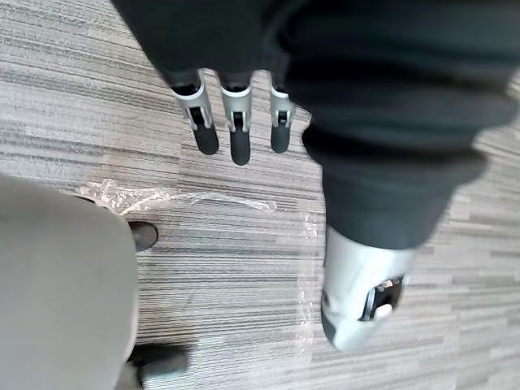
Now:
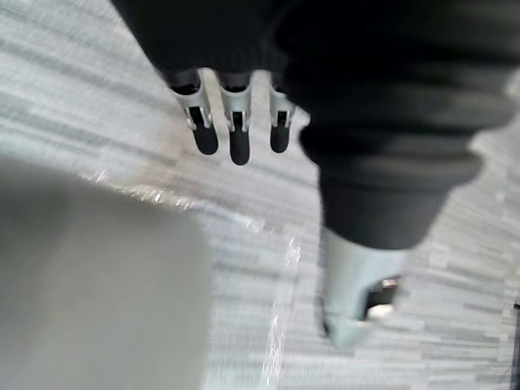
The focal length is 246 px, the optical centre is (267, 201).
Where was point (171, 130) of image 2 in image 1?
[167, 126]
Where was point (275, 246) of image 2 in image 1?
[292, 225]
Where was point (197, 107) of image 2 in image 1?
on the gripper
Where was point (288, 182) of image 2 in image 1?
[293, 159]
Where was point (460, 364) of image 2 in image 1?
[491, 310]
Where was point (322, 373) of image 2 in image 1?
hidden
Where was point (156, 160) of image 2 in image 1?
[158, 160]
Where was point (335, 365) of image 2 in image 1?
hidden
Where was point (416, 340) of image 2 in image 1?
[444, 294]
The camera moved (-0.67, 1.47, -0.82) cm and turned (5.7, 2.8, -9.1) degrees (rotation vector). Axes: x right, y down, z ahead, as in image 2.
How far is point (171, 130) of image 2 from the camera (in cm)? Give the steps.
In image 1: (167, 126)
Lens distortion: small
Corrected for the turn = (167, 126) rotated by (-5.7, -2.8, 9.1) degrees = (167, 135)
Disparity in y = 135 - 130 = 5 px, too small to triangulate
Depth: about 56.3 cm
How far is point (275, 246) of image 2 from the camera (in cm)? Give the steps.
In image 1: (292, 225)
Lens distortion: small
Corrected for the turn = (292, 225) rotated by (-5.7, -2.8, 9.1) degrees = (274, 253)
Disparity in y = 253 - 246 = 7 px, too small to triangulate
Depth: about 65.5 cm
